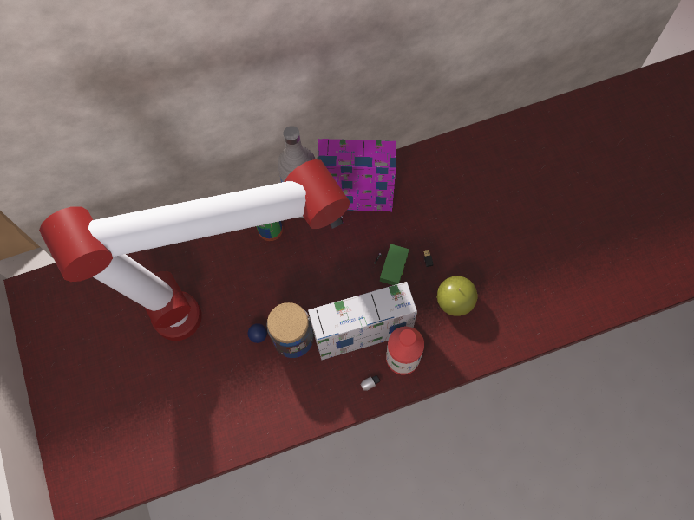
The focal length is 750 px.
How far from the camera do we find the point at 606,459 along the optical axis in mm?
2143

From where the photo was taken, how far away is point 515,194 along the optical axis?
1.654 metres

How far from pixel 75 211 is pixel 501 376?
58.36 inches

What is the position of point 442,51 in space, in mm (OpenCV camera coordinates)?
(238, -517, 1859)

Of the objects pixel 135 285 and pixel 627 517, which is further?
pixel 627 517

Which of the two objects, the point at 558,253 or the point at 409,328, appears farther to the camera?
the point at 558,253

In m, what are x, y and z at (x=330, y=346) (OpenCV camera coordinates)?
(-0.031, 0.167, 1.449)

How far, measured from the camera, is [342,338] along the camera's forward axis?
1420 mm

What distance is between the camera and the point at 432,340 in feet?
5.060

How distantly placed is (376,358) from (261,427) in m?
0.268

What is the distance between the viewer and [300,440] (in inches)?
58.12

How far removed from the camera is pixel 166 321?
4.717ft

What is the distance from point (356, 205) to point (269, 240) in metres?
0.204

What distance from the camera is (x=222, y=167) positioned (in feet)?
6.535

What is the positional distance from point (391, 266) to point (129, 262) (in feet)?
1.859

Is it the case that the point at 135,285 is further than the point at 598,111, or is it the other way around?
the point at 598,111

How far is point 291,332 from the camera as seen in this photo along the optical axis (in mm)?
1424

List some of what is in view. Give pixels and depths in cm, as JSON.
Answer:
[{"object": "box", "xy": [362, 171], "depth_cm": 147.0}, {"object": "jar", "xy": [290, 330], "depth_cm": 142.5}, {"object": "bottle", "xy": [404, 350], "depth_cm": 139.1}, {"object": "ball", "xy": [257, 333], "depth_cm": 151.4}]
